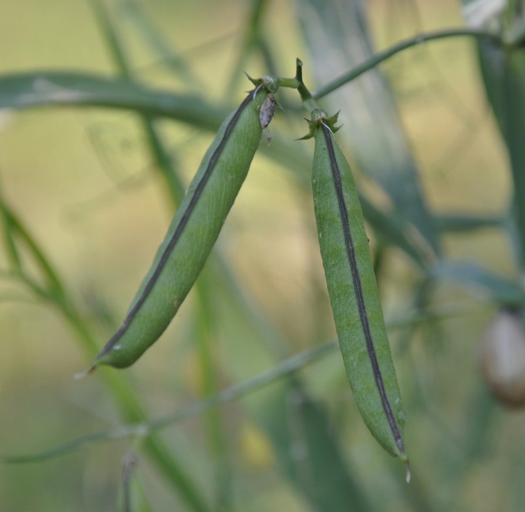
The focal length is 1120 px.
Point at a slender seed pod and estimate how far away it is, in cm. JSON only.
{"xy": [353, 289], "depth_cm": 18.9}
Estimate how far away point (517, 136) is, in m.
0.273
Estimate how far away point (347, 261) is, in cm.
19.0
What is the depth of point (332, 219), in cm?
19.0
